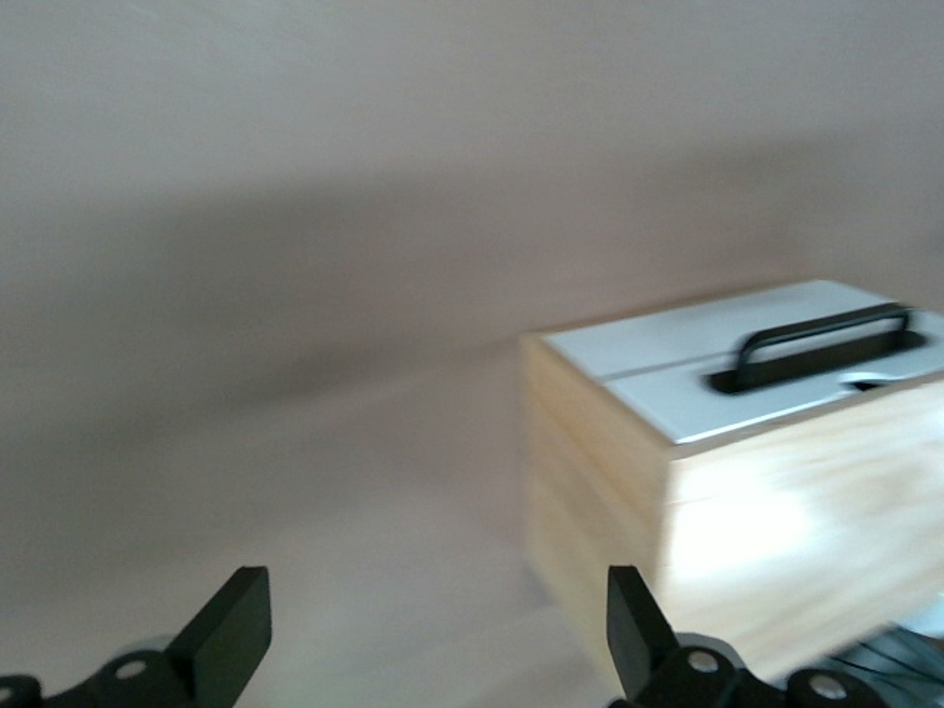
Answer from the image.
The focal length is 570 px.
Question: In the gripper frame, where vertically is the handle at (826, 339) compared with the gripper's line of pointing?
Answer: Shift 2.2 in up to line up.

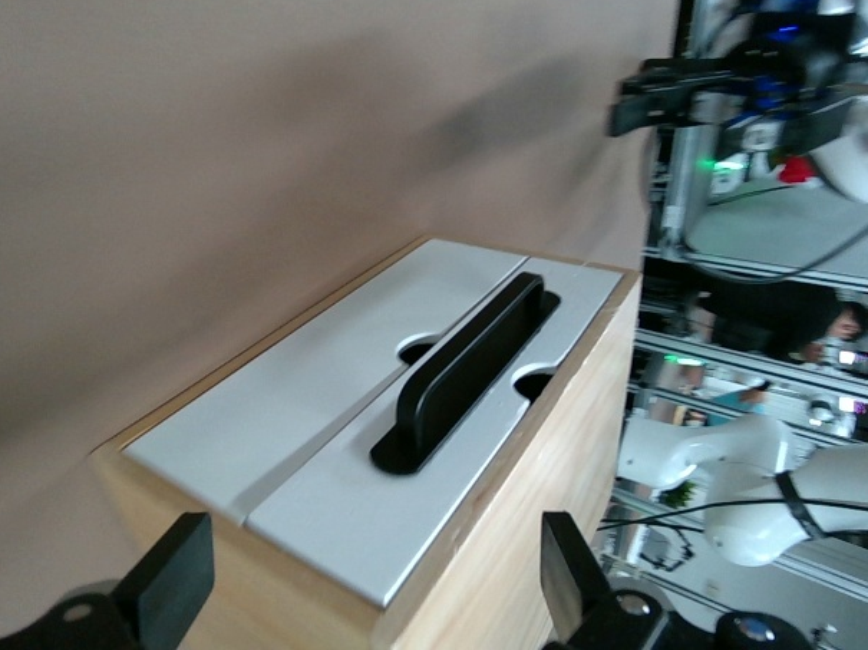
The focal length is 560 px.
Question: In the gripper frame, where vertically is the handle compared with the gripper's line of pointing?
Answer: Shift 0.5 in up to line up.

